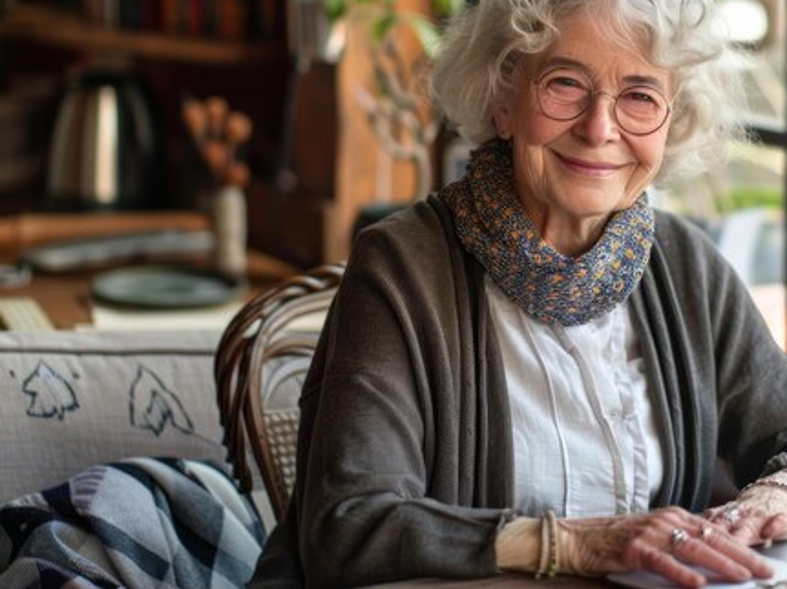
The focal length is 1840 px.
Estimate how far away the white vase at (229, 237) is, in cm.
343.2
